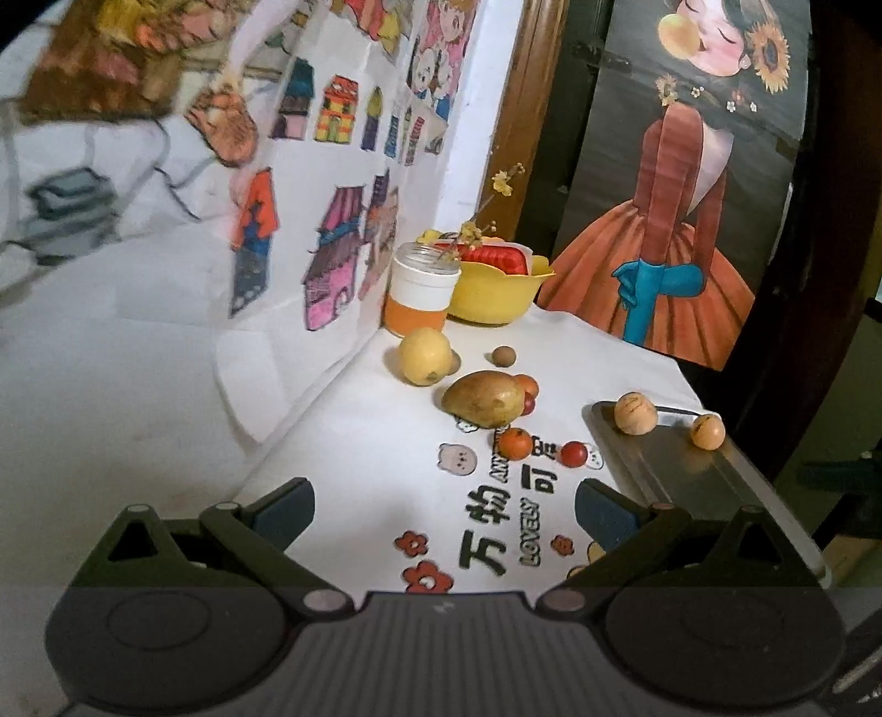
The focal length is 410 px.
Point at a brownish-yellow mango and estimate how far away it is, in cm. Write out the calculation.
Pixel: (484, 399)
Edges: (453, 383), (522, 412)
Apparent span = √((522 − 453)² + (412 − 383)²) = 75 px
True span ≈ 6.8 cm
Depth = focal length × true span / apparent span = 410 × 6.8 / 75 = 37.2 cm
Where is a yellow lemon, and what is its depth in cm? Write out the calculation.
Pixel: (425, 356)
Edges: (399, 375), (449, 341)
Apparent span = √((449 − 399)² + (375 − 341)²) = 60 px
True span ≈ 6.0 cm
Depth = focal length × true span / apparent span = 410 × 6.0 / 60 = 41.0 cm
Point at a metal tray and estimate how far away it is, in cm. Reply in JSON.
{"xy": [667, 475], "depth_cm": 36.7}
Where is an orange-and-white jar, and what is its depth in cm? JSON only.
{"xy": [422, 290], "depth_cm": 47.3}
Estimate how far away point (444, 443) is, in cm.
35.0
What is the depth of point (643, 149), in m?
0.754
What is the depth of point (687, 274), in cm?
87.8
